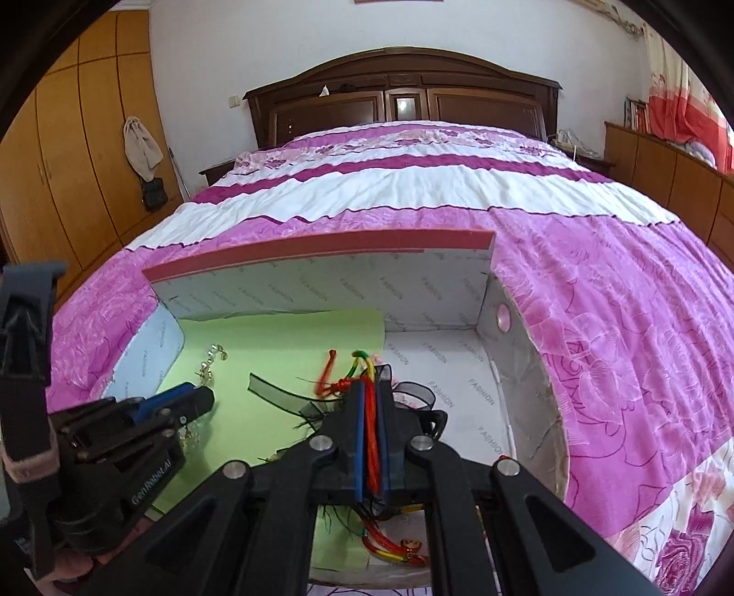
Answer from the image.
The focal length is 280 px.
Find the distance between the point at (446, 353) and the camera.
18.6 cm
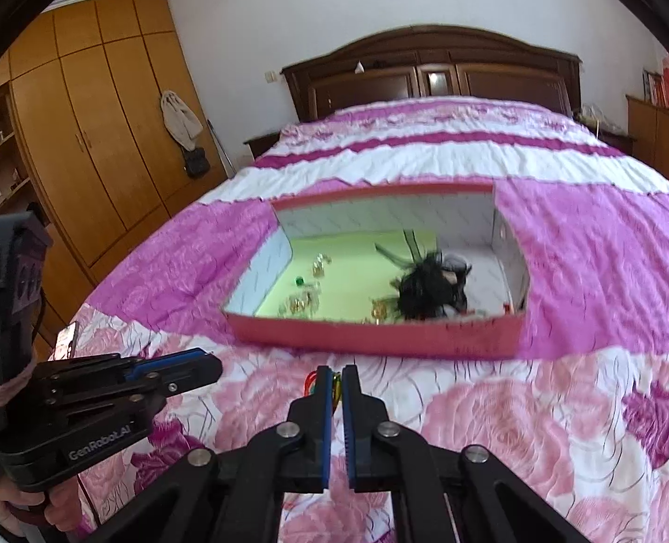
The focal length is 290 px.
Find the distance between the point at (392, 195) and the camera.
30.7 cm
